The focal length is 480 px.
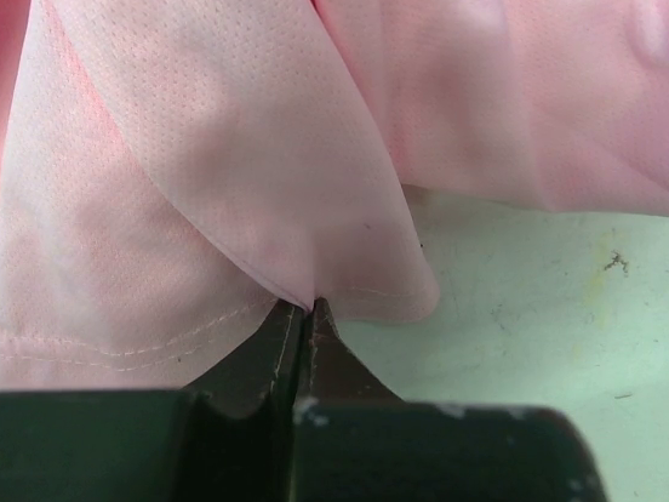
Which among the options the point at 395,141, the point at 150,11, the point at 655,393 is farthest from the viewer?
the point at 655,393

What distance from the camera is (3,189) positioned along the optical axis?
130mm

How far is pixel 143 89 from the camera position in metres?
0.115

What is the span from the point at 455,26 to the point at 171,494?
0.388ft

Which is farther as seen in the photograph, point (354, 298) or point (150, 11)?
point (354, 298)

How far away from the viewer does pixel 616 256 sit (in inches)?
6.06

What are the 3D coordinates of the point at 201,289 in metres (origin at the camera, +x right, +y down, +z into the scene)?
(-0.040, 0.011, 0.142)

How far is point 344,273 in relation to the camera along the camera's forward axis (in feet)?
0.481

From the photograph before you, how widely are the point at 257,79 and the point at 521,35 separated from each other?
0.069 m

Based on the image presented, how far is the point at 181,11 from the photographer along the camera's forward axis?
11.0 centimetres

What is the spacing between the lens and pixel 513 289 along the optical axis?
0.511 ft

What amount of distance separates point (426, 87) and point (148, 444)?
0.380 feet

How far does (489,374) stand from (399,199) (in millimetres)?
74

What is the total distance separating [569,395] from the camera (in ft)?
0.552

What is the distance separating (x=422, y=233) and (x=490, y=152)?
0.032m

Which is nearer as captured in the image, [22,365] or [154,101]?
[154,101]

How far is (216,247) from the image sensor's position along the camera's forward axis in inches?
5.40

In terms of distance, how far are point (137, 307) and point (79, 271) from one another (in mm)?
19

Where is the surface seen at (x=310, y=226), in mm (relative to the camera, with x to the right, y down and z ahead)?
(-7, -7, 136)

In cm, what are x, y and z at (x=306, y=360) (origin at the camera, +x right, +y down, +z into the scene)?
(-0.6, 2.1, 9.2)

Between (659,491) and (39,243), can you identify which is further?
(659,491)

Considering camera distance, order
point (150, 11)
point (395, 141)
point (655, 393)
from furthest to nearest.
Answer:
point (655, 393), point (395, 141), point (150, 11)

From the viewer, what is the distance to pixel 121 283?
13.6cm
